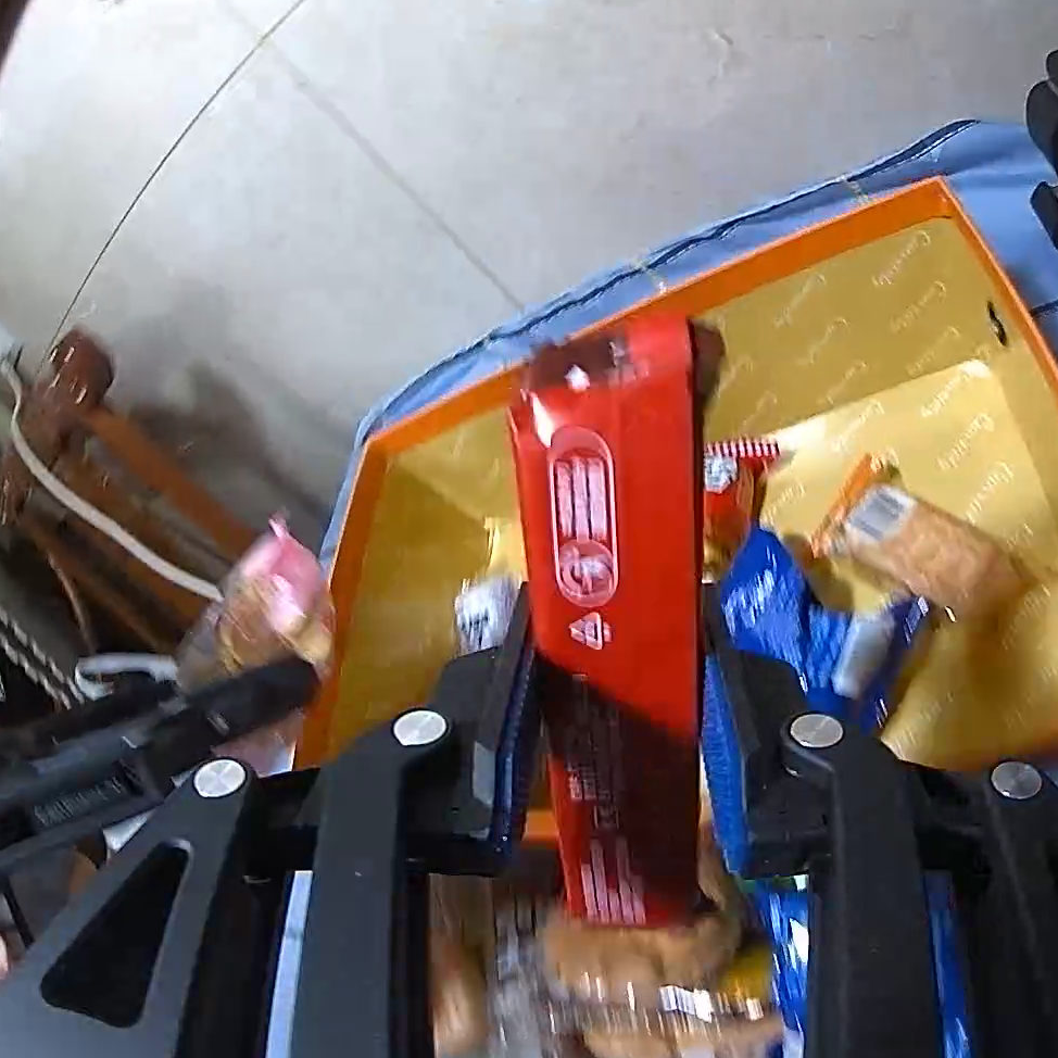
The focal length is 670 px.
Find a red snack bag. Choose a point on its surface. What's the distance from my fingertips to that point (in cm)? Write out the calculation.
Where the fingertips would meet: pixel (622, 621), depth ≈ 12.9 cm
Red snack bag: pixel (606, 412), depth ≈ 8.6 cm
Ahead = object depth − fingertip depth = 8.6 − 12.9 = -4.3 cm
Right of the fingertips ≈ -0.2 cm
Down from the fingertips ≈ -4.0 cm
Distance = √(ahead² + right² + down²) = √((-4.3)² + (-0.2)² + (-4.0)²) = 5.9 cm
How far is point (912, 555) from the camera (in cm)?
25.0
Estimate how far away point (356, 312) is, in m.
0.520
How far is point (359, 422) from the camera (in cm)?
64.3
